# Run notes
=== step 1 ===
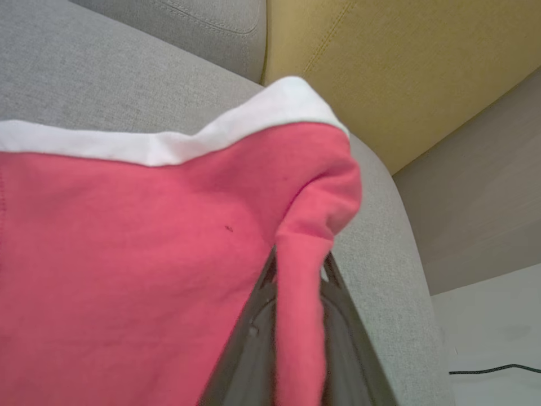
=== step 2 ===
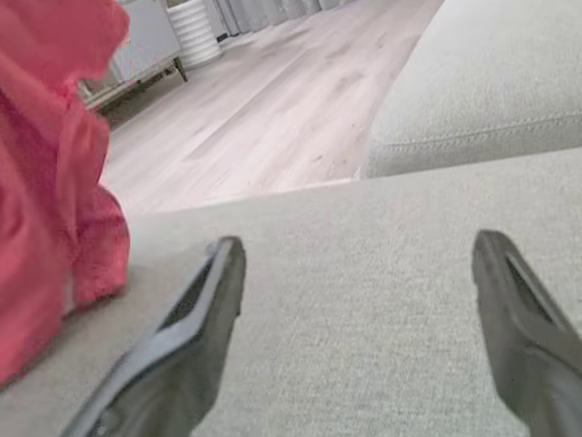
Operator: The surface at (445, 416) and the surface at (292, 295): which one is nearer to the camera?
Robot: surface at (445, 416)
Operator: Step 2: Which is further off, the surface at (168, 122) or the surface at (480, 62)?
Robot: surface at (168, 122)
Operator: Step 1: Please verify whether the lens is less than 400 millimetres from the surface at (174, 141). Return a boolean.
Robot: true
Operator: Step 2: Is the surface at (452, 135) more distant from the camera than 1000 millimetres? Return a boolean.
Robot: false
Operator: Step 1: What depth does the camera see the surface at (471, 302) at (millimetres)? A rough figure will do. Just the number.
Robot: 582
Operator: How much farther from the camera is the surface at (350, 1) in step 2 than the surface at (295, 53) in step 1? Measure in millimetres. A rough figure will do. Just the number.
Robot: 3243
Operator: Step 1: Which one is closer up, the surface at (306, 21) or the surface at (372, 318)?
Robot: surface at (372, 318)
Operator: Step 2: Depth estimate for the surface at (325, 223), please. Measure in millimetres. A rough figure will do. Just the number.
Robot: 357
